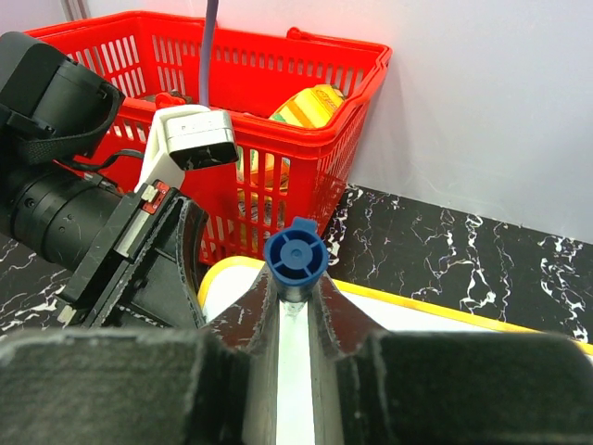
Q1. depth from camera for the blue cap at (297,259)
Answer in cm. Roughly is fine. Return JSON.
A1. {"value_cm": 9}

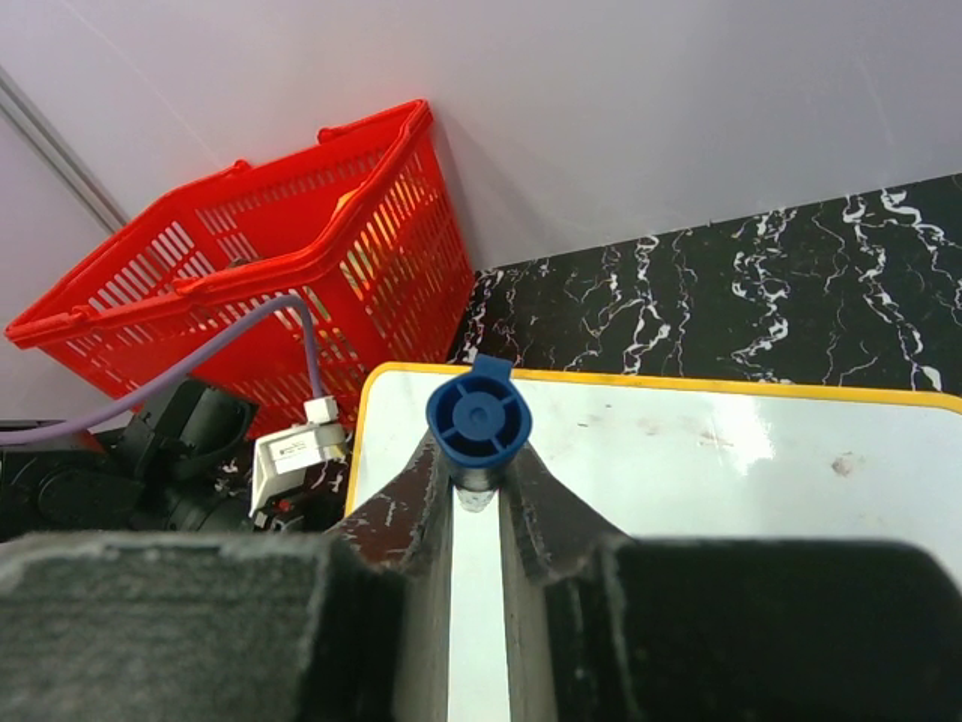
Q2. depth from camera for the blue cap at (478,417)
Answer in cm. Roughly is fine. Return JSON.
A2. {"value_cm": 9}

